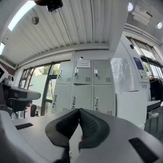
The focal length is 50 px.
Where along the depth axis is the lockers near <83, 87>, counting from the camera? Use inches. Approximately 28.6 in.
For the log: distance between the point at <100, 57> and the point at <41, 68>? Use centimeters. Approximately 264.7 cm.
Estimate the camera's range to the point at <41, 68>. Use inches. Approximately 85.4 in.
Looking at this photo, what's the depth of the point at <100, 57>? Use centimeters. Approximately 145.6 cm.
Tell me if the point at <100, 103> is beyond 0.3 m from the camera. Yes.
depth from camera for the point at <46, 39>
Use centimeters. Approximately 133.1 cm.
